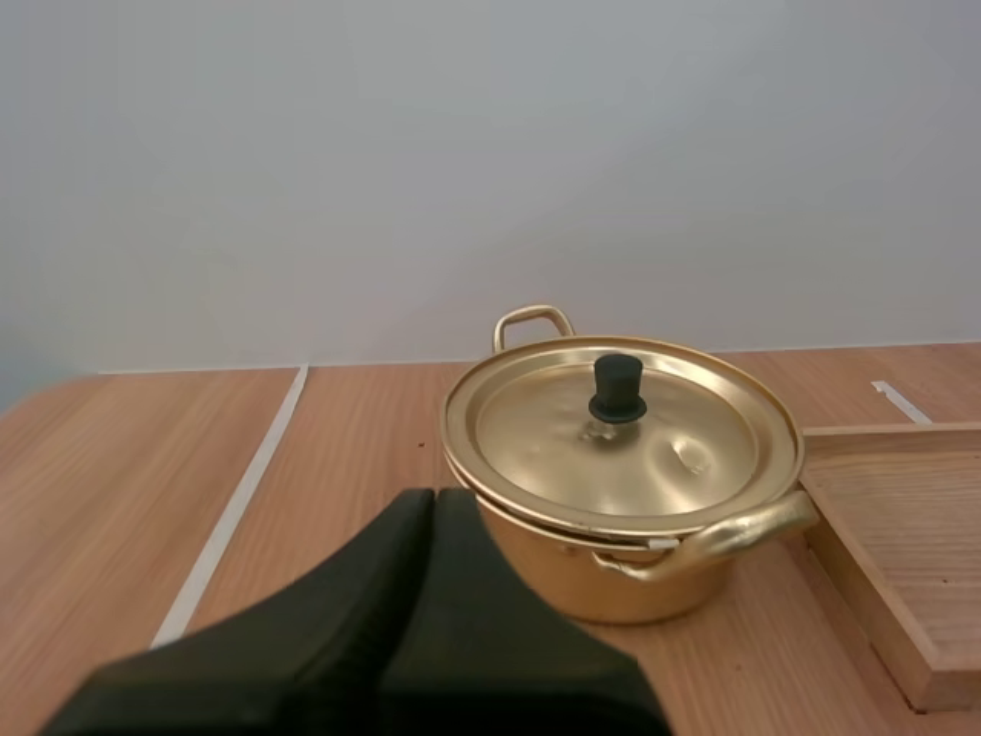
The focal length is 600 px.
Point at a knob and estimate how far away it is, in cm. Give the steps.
Pixel: (618, 405)
Opposite edges: (617, 354), (617, 423)
Apparent span = 423 - 354 = 69 px
Physical span ≈ 3.2 cm
Distance from the camera = focal length × physical span / apparent span = 600 × 3.2 / 69 = 27.8 cm
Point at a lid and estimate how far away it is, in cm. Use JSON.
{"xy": [610, 437], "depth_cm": 27.0}
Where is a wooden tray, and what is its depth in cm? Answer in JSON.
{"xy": [894, 489], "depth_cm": 33.0}
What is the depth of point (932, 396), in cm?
43.1
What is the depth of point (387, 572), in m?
0.082
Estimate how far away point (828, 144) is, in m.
0.425
